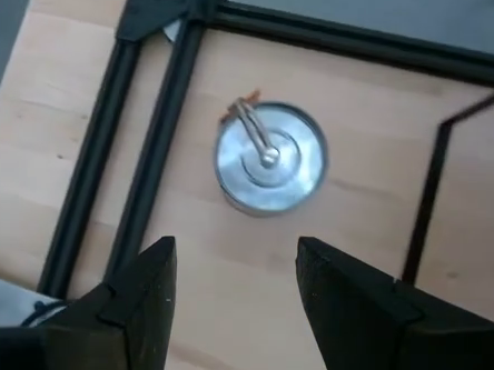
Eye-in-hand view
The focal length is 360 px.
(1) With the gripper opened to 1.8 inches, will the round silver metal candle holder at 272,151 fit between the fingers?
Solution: No
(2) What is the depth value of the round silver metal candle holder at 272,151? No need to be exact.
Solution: 24 centimeters or so.
